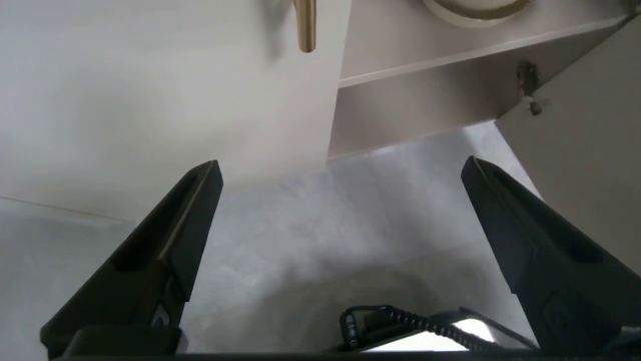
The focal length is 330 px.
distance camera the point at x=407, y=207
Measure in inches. Maybe 30.9 inches.
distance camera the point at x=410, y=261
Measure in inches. Maybe 29.8 inches.
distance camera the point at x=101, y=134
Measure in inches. Maybe 12.0 inches.
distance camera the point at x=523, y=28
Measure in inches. Maybe 15.7 inches.
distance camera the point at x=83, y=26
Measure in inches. Maybe 7.4 inches.
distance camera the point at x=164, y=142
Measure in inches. Maybe 14.1 inches.
